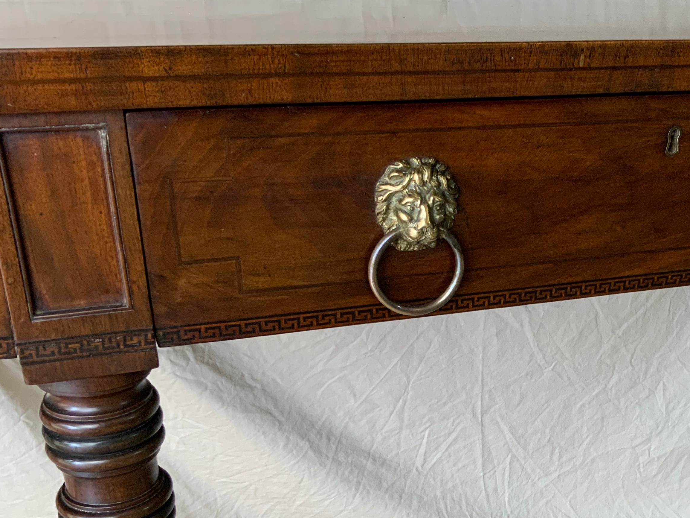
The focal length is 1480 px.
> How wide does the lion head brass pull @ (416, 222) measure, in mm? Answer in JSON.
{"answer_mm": 53}
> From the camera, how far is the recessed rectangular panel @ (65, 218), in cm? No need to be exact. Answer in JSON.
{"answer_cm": 95}
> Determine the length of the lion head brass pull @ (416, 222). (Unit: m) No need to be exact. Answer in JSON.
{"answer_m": 0.11}
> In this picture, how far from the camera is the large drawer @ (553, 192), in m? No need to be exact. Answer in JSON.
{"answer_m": 1.10}
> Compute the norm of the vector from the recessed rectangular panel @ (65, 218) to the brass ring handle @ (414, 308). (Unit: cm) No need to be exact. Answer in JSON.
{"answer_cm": 26}
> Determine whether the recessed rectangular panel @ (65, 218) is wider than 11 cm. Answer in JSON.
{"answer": false}
